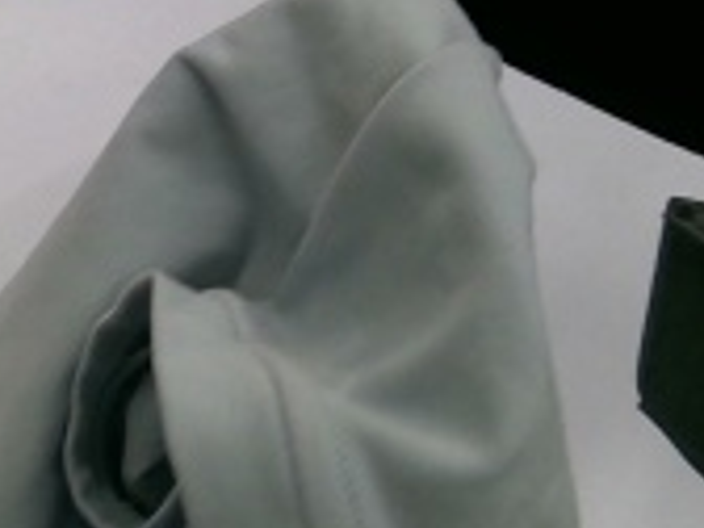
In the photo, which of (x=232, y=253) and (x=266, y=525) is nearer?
(x=266, y=525)

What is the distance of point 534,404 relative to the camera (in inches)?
5.39

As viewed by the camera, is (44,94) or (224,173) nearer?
(224,173)

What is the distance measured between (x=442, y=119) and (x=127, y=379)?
9.6 cm

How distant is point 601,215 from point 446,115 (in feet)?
1.07

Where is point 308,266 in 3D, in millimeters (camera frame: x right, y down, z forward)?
(-9, 0, 181)

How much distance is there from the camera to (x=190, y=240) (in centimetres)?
20.0

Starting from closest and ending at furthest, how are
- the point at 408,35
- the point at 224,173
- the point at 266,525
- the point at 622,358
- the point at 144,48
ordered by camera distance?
the point at 266,525 < the point at 408,35 < the point at 224,173 < the point at 622,358 < the point at 144,48

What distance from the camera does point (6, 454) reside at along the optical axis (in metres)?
0.20

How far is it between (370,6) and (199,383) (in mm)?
81

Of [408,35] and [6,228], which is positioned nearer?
[408,35]

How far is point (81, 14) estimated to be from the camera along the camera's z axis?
1.574ft

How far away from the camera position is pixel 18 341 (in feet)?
0.66

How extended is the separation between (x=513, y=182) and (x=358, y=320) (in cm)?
3.8

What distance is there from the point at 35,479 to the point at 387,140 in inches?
4.44

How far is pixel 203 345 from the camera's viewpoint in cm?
15.8

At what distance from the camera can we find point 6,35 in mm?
448

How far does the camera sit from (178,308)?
0.17m

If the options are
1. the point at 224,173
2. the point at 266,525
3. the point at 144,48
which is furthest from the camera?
the point at 144,48

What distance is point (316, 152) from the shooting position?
185 mm

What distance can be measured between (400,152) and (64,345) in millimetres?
89

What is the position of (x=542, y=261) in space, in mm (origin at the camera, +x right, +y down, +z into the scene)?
(81, -2, 430)

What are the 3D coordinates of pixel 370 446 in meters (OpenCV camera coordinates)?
(0.002, 0.026, 0.138)
